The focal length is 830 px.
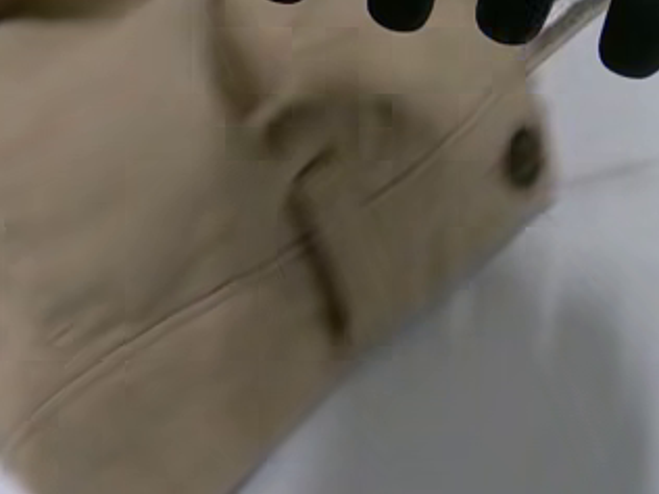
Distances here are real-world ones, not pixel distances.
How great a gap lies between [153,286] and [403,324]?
0.230ft

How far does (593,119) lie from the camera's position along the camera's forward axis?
0.288 m

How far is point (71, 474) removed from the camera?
19.7 cm

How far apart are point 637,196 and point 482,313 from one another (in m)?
0.069

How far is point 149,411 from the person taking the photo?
8.24 inches

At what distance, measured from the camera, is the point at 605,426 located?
0.216 metres

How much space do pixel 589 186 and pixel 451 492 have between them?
114mm

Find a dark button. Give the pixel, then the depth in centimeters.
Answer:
[524,155], 27.3 centimeters

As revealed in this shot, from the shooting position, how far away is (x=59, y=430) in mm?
202

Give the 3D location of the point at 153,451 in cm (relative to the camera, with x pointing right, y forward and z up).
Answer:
(-4.5, 20.4, -5.2)

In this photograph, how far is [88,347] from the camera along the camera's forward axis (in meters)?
0.215

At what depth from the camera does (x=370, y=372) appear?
22.3cm

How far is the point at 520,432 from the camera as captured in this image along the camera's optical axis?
21.3 centimetres

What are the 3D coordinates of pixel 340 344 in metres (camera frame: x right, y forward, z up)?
(0.003, 0.227, -0.027)

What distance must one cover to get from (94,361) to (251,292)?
46 mm
